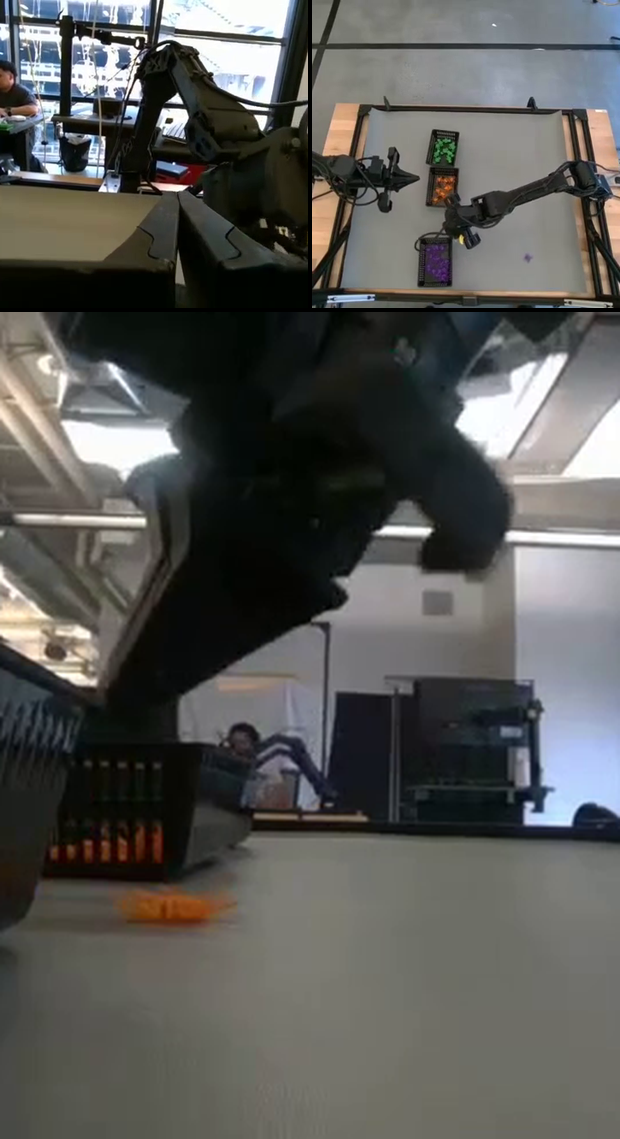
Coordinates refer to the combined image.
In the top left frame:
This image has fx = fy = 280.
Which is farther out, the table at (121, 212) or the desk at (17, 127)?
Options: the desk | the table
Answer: the desk
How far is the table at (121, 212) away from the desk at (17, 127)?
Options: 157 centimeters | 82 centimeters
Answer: 157 centimeters
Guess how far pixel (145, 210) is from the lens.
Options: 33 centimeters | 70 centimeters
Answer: 70 centimeters
